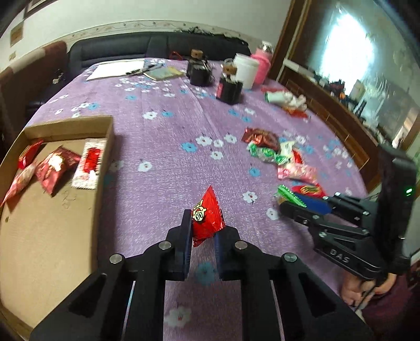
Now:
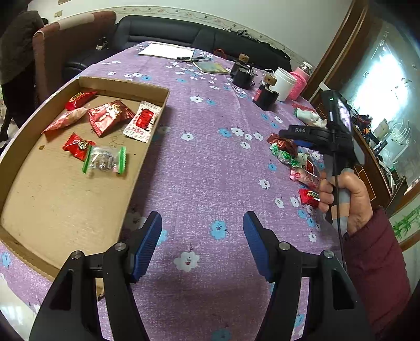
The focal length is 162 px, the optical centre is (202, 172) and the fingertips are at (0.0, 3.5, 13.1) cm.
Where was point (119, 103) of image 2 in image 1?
[61, 149]
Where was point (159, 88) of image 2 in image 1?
[102, 116]
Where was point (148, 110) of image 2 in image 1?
[94, 148]
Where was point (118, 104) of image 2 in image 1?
[60, 152]
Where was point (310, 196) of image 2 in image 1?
[306, 192]
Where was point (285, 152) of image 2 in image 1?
[265, 148]
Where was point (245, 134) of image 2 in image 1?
[214, 141]
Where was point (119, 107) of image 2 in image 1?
[61, 154]
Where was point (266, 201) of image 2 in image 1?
[256, 218]
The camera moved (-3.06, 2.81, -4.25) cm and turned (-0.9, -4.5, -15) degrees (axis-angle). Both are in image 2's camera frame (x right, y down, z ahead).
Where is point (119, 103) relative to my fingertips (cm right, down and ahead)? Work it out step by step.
In image 1: (61, 149)
Lens distortion: too large to triangulate
Estimated depth ≈ 20.8 cm
Right of the camera ≈ -12.5 cm
Down from the camera ≈ -10.5 cm
From the fingertips = (right, down, depth) − fingertips = (-12.5, -10.5, 20.8) − (0.0, 3.5, 13.1) = (-12.5, -14.0, 7.7) cm
Would the fingertips close on that exact spot? no
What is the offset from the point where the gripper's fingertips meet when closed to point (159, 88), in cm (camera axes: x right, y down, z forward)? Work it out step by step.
In image 1: (102, 116)
Lens distortion: too large to triangulate
Estimated depth ≈ 24.1 cm
Right of the camera ≈ -7.2 cm
Down from the camera ≈ -14.2 cm
From the fingertips = (right, down, depth) − fingertips = (-7.2, -14.2, 24.1) − (0.0, 3.5, 13.1) = (-7.2, -17.7, 11.0) cm
Would the fingertips close on that exact spot? no
